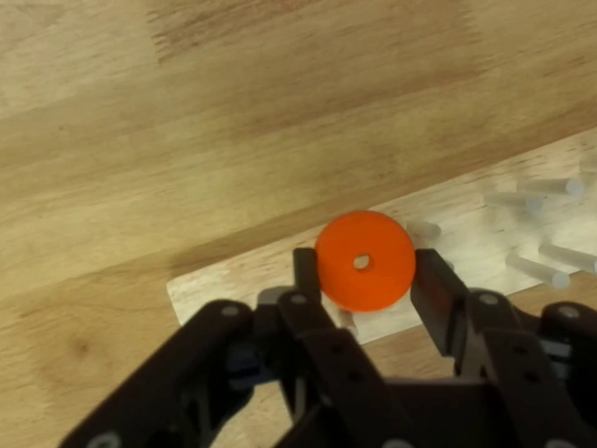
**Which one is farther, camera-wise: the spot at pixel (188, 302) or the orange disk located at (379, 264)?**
The spot at pixel (188, 302) is more distant.

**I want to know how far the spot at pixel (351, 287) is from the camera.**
It's roughly 158 millimetres from the lens.

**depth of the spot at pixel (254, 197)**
201 millimetres or so.

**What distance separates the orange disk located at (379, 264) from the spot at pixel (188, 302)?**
Close to 90 millimetres.

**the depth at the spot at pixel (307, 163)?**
Looks like 200 millimetres.

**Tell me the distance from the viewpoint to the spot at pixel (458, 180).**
Roughly 200 millimetres from the viewpoint.

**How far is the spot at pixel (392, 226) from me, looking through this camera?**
About 160 millimetres from the camera.

